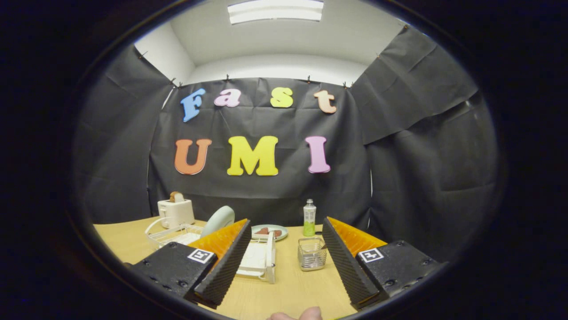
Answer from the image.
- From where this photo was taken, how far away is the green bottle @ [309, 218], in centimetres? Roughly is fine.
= 61
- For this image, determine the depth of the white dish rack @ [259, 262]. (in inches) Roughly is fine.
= 13
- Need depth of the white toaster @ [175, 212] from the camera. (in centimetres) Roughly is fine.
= 49
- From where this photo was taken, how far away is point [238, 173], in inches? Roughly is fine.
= 37
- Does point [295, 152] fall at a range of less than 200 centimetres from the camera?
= yes
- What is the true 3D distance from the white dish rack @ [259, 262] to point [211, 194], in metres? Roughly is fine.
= 0.70
